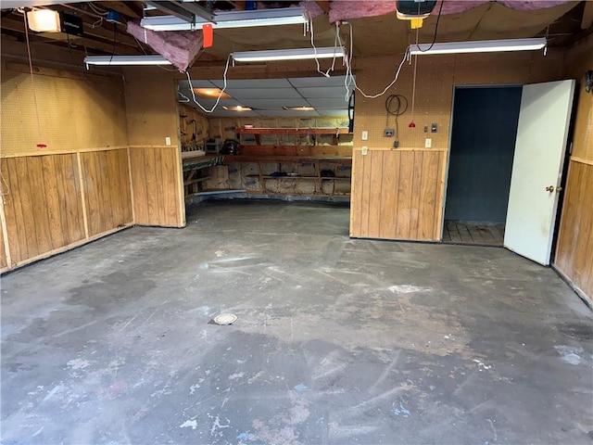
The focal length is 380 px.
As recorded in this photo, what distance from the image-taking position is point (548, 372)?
2.36 m

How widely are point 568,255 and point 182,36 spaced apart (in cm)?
422

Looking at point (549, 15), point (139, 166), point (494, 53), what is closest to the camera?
point (549, 15)

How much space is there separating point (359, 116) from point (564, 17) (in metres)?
2.26

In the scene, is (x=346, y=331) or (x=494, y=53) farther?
(x=494, y=53)

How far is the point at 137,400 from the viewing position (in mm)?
2135

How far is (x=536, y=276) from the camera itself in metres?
3.90

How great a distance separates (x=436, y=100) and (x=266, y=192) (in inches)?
176

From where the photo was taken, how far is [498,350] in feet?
8.46

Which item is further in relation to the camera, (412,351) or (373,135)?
(373,135)

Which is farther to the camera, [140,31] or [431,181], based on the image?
[431,181]

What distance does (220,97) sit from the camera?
6.61m

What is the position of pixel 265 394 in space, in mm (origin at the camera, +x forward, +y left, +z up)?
(2178, 177, -980)

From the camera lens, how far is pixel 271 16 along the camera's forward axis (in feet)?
8.93

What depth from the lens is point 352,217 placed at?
5.25 m

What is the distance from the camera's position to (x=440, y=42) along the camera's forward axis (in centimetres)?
405

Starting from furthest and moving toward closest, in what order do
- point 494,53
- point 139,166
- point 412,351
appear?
point 139,166
point 494,53
point 412,351

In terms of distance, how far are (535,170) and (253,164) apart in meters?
5.55

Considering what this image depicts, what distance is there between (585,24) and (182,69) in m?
3.71

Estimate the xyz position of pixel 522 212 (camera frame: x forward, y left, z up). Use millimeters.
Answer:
(4504, -2660, 115)

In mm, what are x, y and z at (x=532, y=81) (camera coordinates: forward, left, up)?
(4461, -2754, 1650)

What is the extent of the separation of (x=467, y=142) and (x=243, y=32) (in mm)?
3858

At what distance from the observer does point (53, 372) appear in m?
2.39
